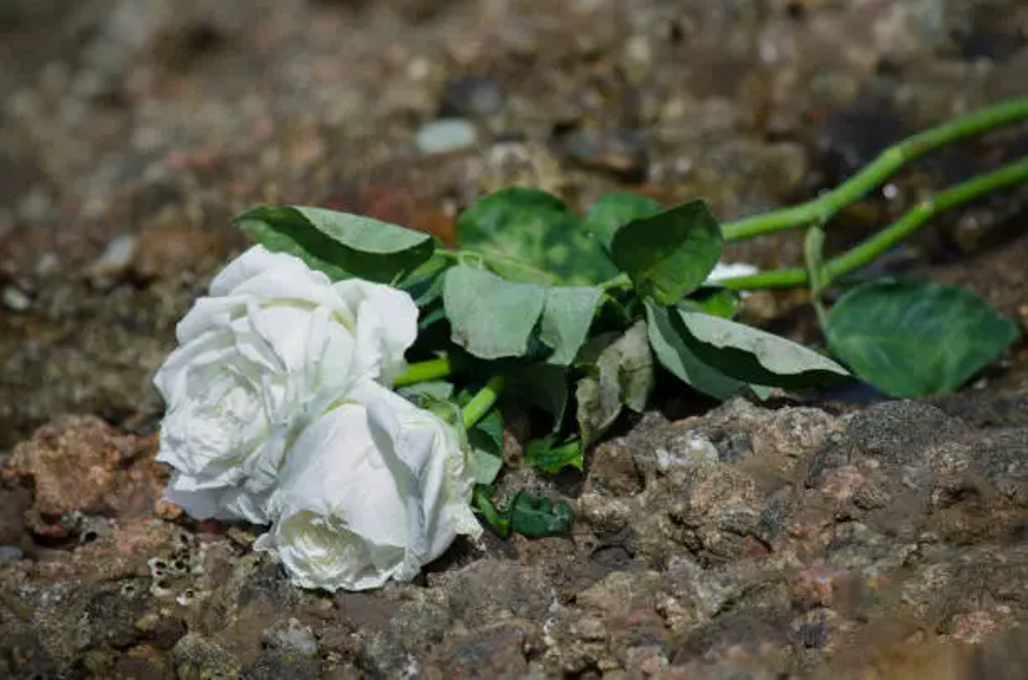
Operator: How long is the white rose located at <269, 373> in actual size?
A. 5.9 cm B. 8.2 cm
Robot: B
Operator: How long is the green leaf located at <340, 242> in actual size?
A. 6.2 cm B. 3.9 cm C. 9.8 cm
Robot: A
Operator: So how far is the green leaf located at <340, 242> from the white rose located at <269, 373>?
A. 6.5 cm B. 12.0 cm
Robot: A
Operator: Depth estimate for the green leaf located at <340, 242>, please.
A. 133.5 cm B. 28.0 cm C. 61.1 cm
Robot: C
